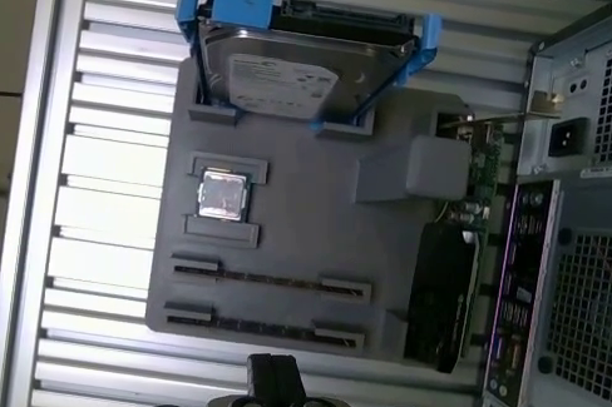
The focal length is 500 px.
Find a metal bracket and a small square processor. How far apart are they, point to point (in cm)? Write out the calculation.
Metal bracket: at (507, 117), depth ~ 26.8 cm
Small square processor: at (221, 194), depth ~ 35.7 cm
Offset in the image plane ~ 16.3 cm
Depth offset = 35.7 - 26.8 = 8.9 cm
Straight-line distance = sqrt(offset in the image plane**2 + depth offset**2) = sqrt(16.3**2 + 8.9**2) = 18.6 cm
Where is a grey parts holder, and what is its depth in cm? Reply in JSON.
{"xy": [386, 227], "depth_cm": 36.9}
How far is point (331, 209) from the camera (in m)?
0.369
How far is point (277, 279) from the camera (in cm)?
36.6
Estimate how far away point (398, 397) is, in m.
0.378
